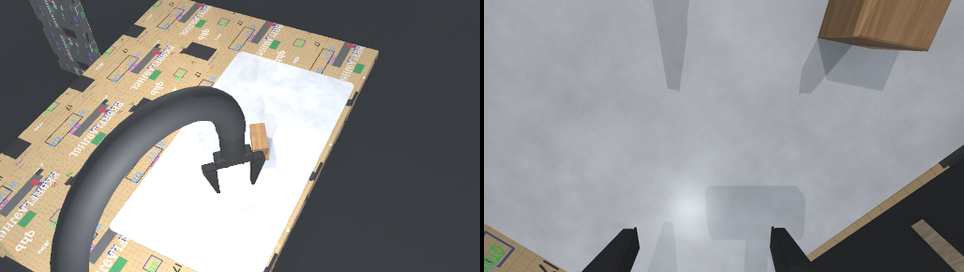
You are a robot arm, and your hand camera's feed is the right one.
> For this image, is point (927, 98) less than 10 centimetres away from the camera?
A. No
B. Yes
A
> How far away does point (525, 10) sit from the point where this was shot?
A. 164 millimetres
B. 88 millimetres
A
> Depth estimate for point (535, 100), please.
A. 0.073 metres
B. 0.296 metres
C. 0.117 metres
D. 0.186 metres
D
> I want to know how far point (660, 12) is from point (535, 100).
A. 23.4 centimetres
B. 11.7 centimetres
B
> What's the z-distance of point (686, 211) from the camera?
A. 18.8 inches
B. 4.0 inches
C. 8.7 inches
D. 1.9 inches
C
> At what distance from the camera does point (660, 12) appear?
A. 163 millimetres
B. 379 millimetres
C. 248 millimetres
A
